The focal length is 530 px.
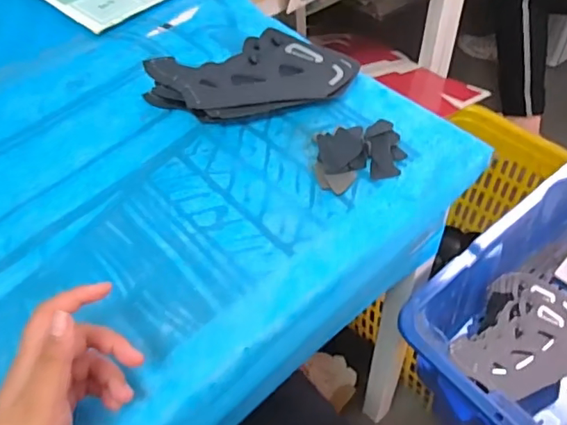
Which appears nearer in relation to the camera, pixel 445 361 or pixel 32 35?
pixel 445 361

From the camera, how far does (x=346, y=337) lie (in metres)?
1.21

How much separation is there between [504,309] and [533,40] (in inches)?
39.64

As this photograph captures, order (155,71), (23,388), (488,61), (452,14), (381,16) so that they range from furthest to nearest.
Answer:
(381,16)
(488,61)
(452,14)
(155,71)
(23,388)

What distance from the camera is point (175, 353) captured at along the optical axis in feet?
1.32

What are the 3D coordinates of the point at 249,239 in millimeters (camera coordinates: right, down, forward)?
(-30, 24, 468)

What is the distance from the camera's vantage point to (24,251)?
1.561 ft

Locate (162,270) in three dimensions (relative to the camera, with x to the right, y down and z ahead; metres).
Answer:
(-0.104, 0.050, 0.459)

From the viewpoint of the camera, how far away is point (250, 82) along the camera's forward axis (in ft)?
1.88

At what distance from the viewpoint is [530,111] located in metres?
1.49

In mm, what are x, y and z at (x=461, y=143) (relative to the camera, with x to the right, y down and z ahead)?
(179, -70, 531)

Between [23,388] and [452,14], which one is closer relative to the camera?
[23,388]

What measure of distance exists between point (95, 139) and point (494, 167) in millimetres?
930

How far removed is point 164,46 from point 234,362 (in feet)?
1.48

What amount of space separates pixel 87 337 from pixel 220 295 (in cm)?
11.4

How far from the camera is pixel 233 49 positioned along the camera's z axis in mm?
678

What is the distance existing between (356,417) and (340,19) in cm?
171.8

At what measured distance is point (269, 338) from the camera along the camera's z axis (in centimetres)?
41.0

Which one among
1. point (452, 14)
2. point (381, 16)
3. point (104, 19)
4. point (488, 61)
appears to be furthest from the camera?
point (381, 16)

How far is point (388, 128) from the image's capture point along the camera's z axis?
1.745ft

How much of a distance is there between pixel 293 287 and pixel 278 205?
9.0cm

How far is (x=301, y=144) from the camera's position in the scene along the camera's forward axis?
545mm

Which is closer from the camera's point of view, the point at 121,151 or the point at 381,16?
the point at 121,151
